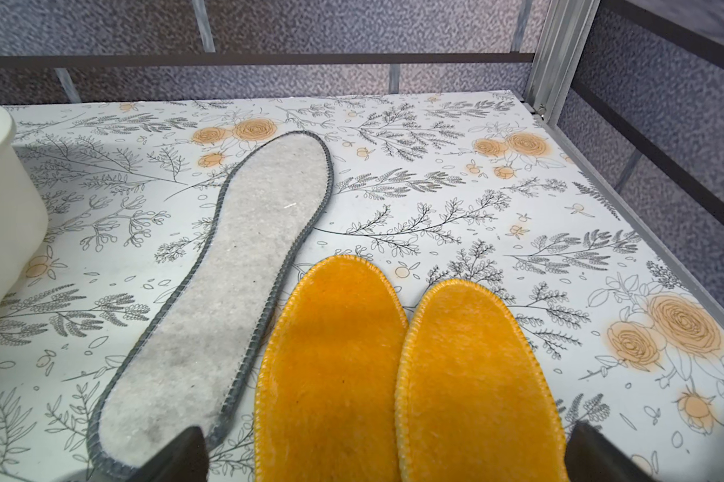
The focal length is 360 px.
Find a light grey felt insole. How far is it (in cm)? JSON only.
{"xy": [168, 394], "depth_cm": 16.7}
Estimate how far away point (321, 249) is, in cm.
23.7
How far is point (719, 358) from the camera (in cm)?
19.7
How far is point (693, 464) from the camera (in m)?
0.160
